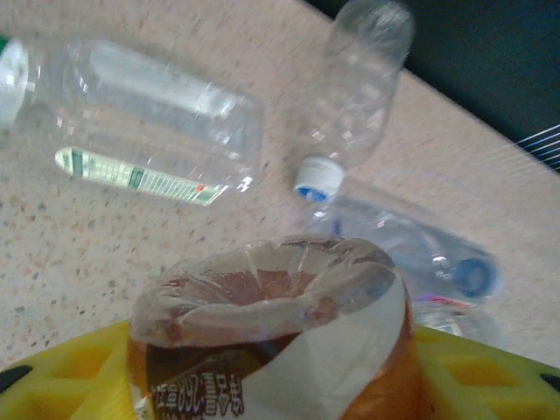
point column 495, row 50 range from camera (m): 0.355
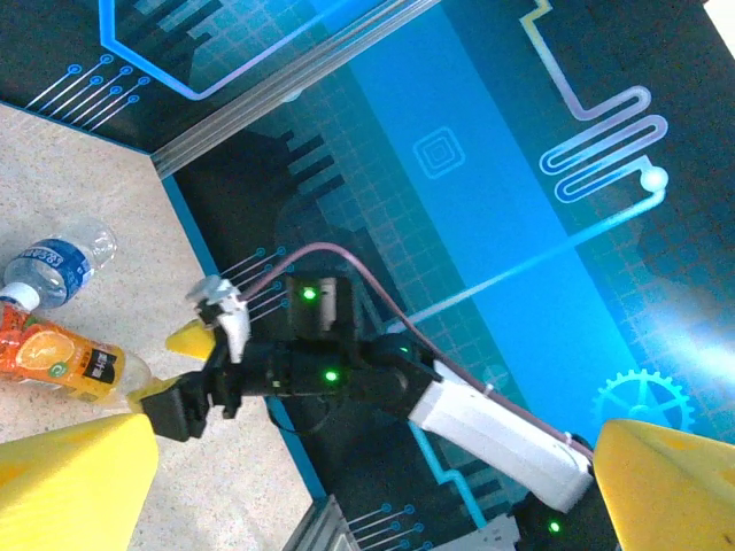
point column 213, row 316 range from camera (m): 0.416
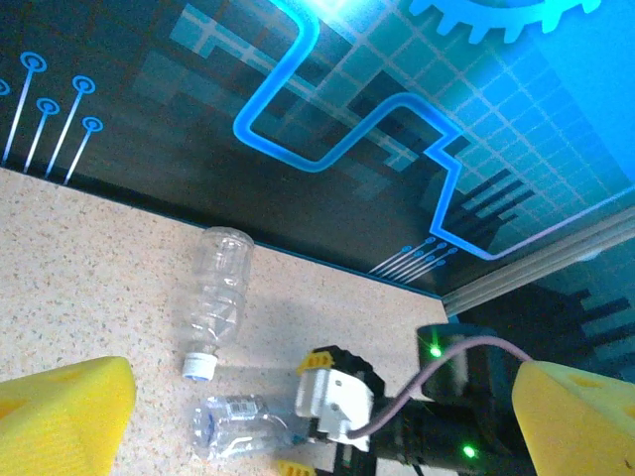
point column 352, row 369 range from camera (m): 0.406
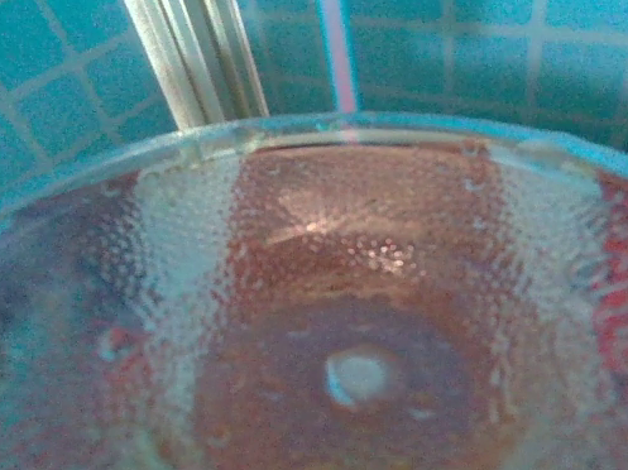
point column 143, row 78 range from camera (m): 0.273
